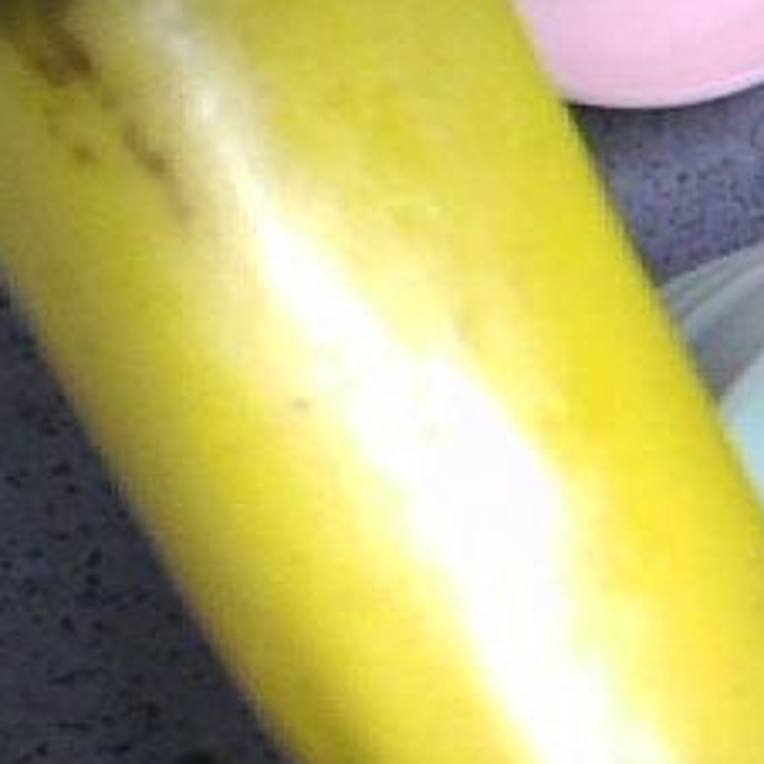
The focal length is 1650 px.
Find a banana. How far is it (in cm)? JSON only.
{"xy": [251, 136], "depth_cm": 10.0}
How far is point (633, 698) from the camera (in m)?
0.107
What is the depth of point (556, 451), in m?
0.107
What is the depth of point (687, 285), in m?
0.257
